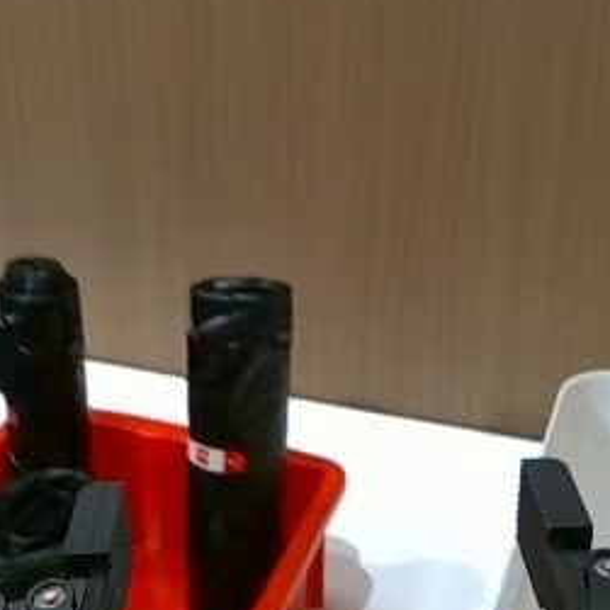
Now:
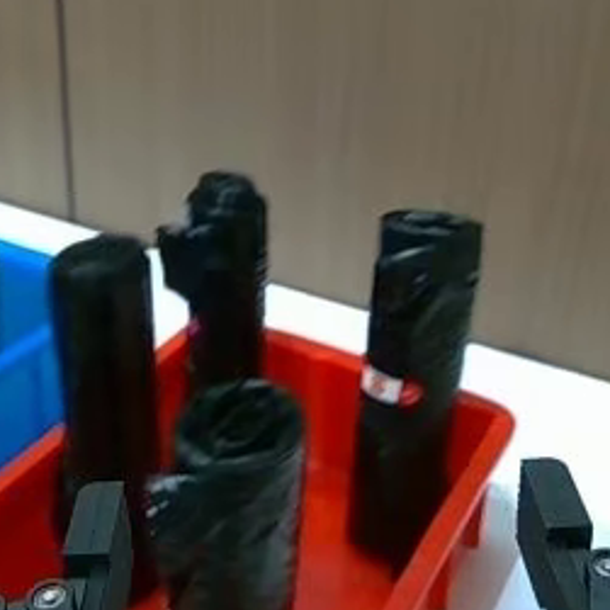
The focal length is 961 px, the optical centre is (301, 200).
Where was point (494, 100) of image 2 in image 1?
[304, 163]
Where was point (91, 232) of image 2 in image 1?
out of view
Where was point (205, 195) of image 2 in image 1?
[12, 282]
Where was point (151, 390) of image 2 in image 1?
out of view
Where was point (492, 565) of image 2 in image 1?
out of view
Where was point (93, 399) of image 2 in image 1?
out of view
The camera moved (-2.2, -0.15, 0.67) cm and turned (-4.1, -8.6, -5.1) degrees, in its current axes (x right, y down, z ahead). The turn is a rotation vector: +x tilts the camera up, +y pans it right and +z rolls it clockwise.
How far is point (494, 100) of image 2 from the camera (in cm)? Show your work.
In image 1: (304, 163)
Lens distortion: small
With the camera's turn undone = (304, 163) rotated by (4.1, 8.6, 5.1) degrees = (456, 100)
Disparity in x = 456 − 494 = -38 px
Pixels from centre = 456 − 301 = 155 px
Depth = (focal length × move right − pixels from centre × move ahead) / disparity = (961 × (-2.2) − 155 × 0.67) / (-38) = (-2114.2 − 103.85) / (-38) = -2218.05 / (-38) = 58.4 cm
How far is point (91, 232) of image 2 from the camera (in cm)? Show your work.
In image 1: out of view, so can't triangulate
Depth by eye ≈ 75.9 cm
